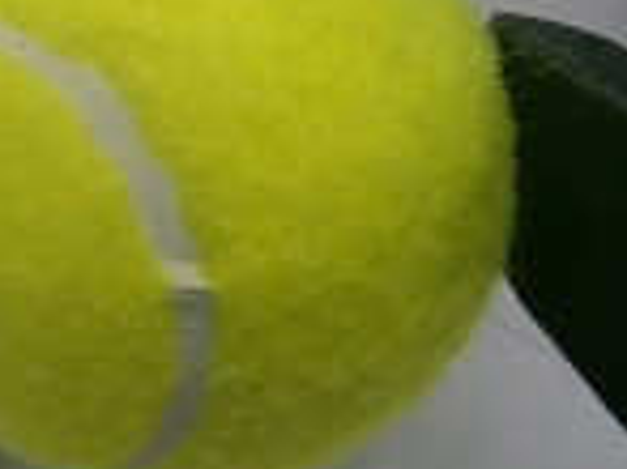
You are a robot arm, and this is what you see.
Give the depth of pixel (351, 351) relative to the camera. A rough figure will do.
Answer: 7 cm or so.
Pixel (36, 223) is how far from the camera? A rough figure will do.
Answer: Pixel (36, 223) sits about 6 cm away.
Can you tell if the yellow tennis ball at (181, 159) is more than 10 cm away from the camera?
Answer: No
Could you estimate how far pixel (411, 2) is from the camera? A rough figure will do.
Answer: It's roughly 7 cm from the lens.
How far are the yellow tennis ball at (181, 159) and pixel (351, 351) from each other? A rough figure will do.
Answer: roughly 2 cm
How far from the camera would you say pixel (95, 428) is? A rough figure will do.
Answer: Approximately 7 cm.
